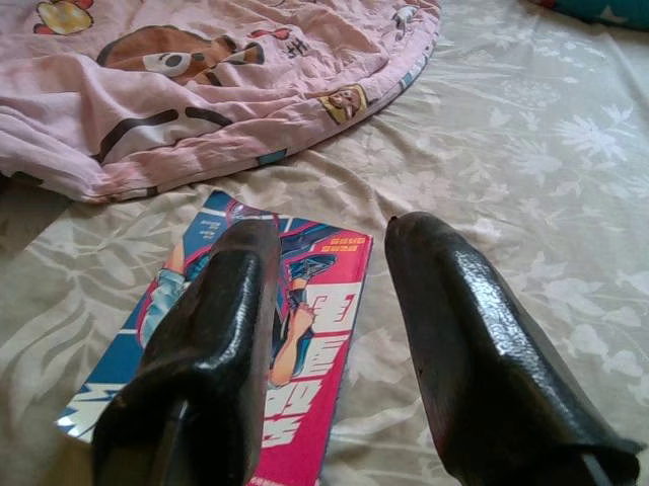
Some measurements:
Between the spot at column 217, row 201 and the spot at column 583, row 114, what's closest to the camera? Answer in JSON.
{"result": "spot at column 217, row 201"}
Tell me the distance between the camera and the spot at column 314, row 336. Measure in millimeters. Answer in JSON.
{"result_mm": 284}
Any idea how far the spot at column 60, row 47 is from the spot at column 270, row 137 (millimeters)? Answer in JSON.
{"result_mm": 323}
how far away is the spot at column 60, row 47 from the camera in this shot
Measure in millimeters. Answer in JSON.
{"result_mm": 510}
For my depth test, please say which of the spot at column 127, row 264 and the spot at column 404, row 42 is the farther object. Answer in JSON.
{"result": "spot at column 404, row 42"}
